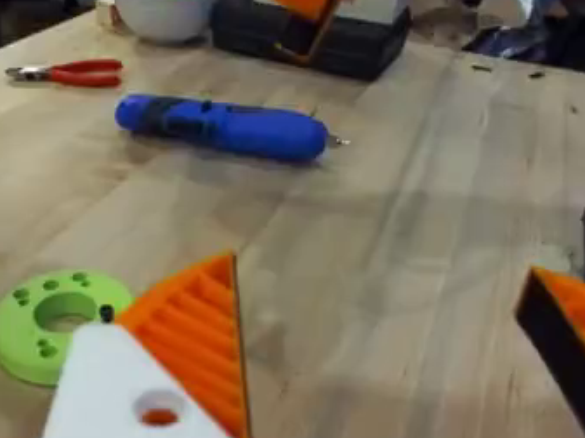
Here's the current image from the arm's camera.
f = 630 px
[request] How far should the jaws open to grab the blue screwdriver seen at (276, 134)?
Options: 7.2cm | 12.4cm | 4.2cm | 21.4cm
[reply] 4.2cm
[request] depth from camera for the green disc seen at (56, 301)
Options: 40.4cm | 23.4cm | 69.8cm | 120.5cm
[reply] 40.4cm
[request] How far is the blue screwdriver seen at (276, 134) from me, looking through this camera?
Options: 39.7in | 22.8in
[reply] 22.8in
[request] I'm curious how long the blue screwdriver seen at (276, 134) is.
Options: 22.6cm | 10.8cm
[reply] 22.6cm
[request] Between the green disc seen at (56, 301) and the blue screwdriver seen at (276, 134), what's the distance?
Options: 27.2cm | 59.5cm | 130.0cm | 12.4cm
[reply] 27.2cm
